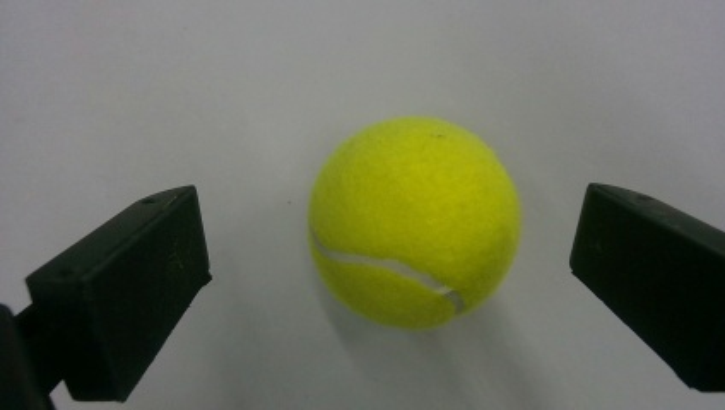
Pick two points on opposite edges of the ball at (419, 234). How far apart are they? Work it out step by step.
Physical size ≈ 5.7 cm
Edges: (359, 134), (466, 311)
Apparent size = √((466 - 359)² + (311 - 134)²) = 207 px
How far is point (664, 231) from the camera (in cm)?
6.8
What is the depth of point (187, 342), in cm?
14.9
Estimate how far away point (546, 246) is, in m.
0.15
